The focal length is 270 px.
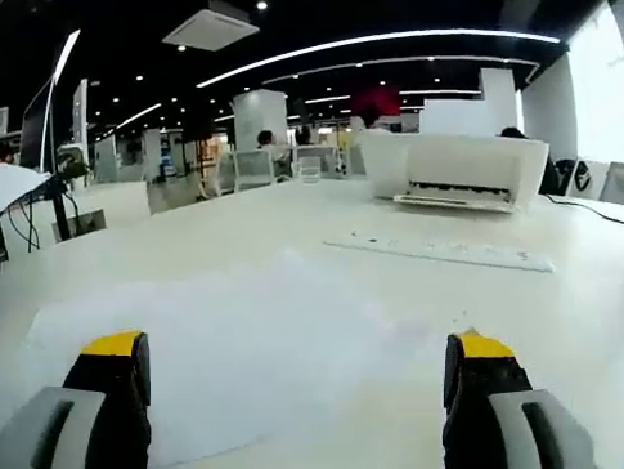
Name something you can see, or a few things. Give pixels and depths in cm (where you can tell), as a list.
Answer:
- white table (579, 340)
- white power strip (438, 250): 29.9 cm
- white printer (457, 165): 50.1 cm

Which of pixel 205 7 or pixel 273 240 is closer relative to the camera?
pixel 273 240

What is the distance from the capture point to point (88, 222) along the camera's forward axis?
141.3cm

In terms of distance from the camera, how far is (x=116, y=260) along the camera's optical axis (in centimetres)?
29.4

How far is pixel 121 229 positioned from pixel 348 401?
0.525 m

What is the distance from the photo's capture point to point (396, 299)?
21.1 centimetres

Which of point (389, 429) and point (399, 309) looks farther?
point (399, 309)

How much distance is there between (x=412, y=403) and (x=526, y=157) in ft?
1.702

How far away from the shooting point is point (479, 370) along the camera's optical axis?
0.074m

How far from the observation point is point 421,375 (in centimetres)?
12.9

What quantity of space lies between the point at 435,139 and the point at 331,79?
530.0 centimetres

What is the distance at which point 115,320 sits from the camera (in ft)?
0.569

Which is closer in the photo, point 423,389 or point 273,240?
point 423,389

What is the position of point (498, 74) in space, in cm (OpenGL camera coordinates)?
(360.0, 290.8, -354.1)

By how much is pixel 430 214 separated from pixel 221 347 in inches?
16.62

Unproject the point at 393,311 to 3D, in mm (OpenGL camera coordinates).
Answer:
(62, -59, -195)

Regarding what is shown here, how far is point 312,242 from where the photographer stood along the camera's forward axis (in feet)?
1.160

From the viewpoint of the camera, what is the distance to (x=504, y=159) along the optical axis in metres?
0.432
